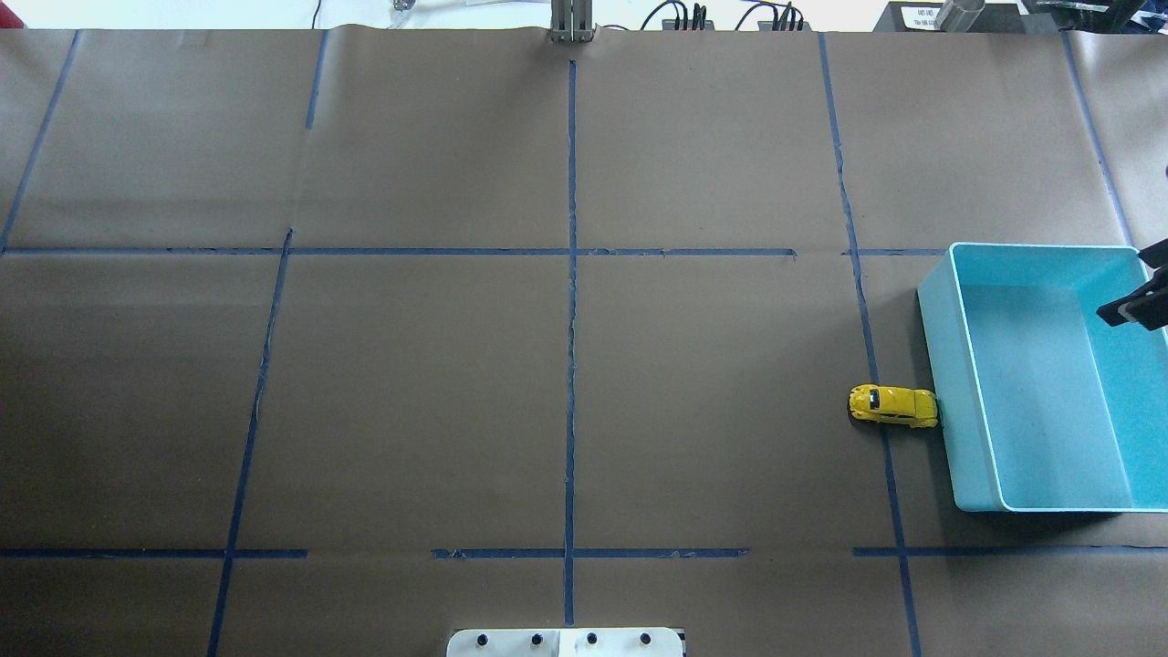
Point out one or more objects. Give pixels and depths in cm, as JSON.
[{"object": "aluminium frame post", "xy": [570, 20], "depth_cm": 99.0}, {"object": "black power strip", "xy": [794, 20], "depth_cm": 112.9}]
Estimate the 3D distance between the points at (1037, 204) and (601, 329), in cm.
66.6
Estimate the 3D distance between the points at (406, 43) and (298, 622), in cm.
85.0
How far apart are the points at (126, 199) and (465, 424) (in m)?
0.612
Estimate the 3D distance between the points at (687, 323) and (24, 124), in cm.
103.7
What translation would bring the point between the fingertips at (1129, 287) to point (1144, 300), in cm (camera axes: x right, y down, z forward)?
-5.0, 1.6, -7.4
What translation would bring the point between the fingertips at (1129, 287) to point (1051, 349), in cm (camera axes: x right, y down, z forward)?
8.2, 6.7, 21.7
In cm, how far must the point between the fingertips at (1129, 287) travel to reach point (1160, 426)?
25.2
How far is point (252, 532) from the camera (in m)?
0.761
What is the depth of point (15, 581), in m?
0.734
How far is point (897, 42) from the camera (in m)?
1.030
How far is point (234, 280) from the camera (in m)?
0.879
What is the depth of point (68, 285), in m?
0.870
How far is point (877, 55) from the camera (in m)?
1.026
